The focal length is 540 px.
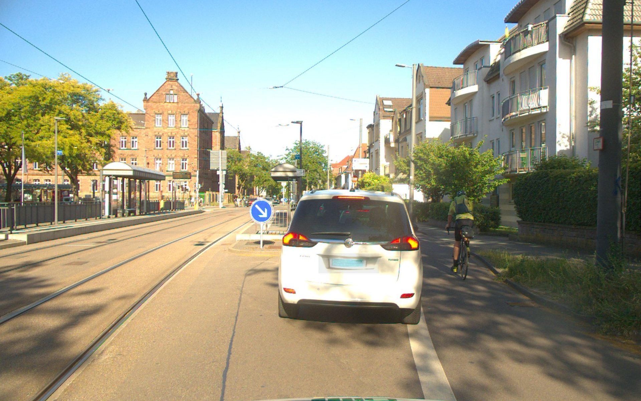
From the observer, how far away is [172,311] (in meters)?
7.31

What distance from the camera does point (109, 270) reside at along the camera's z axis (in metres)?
11.6

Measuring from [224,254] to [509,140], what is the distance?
829 inches

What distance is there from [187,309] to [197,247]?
9.57 m

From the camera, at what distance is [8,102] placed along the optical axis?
2008 inches

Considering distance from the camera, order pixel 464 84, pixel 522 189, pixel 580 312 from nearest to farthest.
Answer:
pixel 580 312 < pixel 522 189 < pixel 464 84

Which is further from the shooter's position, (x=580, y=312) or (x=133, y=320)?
(x=580, y=312)

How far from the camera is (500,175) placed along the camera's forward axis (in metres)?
31.6

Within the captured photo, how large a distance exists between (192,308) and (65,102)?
5714 centimetres

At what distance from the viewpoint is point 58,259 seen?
44.2ft

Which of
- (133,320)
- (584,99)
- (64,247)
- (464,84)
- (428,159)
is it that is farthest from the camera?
(464,84)

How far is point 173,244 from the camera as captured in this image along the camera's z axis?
1785cm

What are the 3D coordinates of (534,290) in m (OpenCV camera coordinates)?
(3.57, 1.52, 9.21)

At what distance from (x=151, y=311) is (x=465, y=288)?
18.2 feet

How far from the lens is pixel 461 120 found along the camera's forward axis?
38.9 meters

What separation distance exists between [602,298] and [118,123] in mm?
56748

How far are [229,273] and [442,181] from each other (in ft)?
70.6

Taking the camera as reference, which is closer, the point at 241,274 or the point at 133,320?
the point at 133,320

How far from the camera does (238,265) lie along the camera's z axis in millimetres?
12228

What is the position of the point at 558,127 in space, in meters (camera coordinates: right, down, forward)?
(10.76, -3.05, 24.93)

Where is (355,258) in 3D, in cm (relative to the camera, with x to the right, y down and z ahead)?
(34, 67, 626)

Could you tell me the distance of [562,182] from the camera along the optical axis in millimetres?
16103

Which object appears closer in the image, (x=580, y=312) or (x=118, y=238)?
(x=580, y=312)
